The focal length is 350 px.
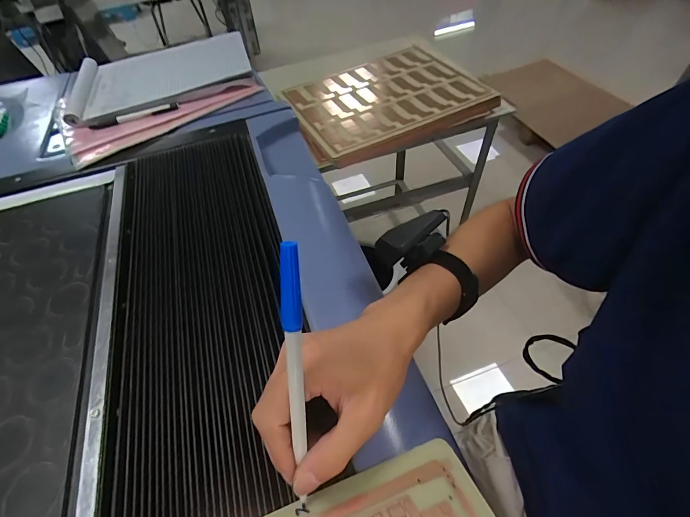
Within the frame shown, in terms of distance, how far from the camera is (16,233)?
1.325 ft

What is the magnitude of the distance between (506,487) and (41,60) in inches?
111.89

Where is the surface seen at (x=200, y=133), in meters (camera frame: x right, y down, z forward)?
(-0.210, -0.180, 0.503)

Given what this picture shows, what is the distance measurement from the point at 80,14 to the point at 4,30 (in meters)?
0.656

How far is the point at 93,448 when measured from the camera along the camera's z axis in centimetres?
25.3

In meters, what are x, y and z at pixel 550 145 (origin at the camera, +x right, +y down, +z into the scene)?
(1.145, -0.632, 2.075)

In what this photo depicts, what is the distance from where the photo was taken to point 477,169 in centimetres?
105.4

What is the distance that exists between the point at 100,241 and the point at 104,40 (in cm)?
187.4

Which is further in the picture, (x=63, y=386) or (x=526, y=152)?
(x=526, y=152)

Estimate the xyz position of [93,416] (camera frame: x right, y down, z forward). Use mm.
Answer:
(-202, 127, 267)

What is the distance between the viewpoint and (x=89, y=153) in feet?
1.603

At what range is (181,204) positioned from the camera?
1.410 feet

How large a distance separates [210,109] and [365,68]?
0.580 m

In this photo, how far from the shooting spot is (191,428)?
264 millimetres

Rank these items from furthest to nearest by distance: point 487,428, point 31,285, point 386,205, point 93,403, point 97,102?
point 386,205 > point 97,102 > point 487,428 > point 31,285 > point 93,403

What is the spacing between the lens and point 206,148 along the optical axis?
0.492 metres

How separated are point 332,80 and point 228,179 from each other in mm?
629

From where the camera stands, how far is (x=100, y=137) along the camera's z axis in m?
0.510

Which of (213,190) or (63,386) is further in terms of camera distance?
(213,190)

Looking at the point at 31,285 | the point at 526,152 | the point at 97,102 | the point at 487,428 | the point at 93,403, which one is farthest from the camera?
the point at 526,152

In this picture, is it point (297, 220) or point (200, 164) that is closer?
point (297, 220)

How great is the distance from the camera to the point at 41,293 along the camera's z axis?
0.348 m

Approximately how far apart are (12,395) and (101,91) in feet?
1.734
